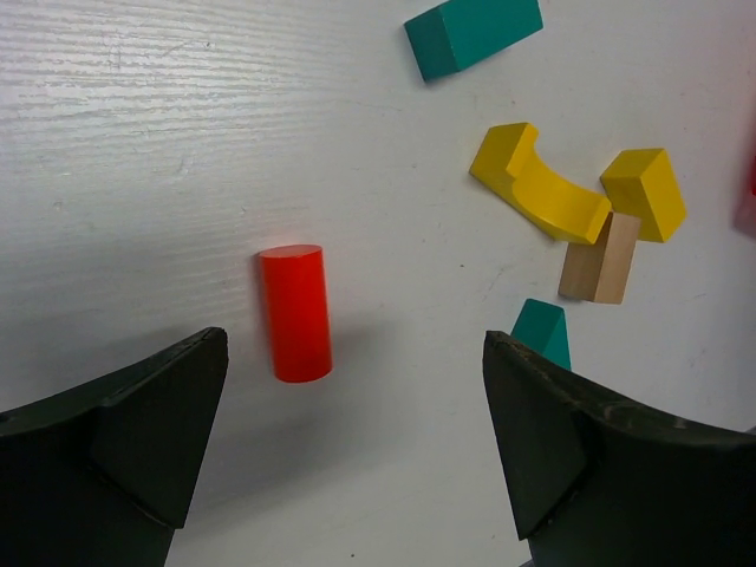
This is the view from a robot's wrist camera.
After the wrist spins the camera half a turn around its viewing axis, where would the teal block seen at (461, 32) be relative to the yellow cube seen at (639, 182): right or left?

right

Which way, left or right, is the wrong direction to pan the camera to centre the yellow arch?

left

Would a small move of the gripper to the camera's right take it farther from the yellow arch?

no

If I push the yellow cube seen at (639, 182) from its left side, will it move toward the centre or away from the centre of the photo?

away from the centre

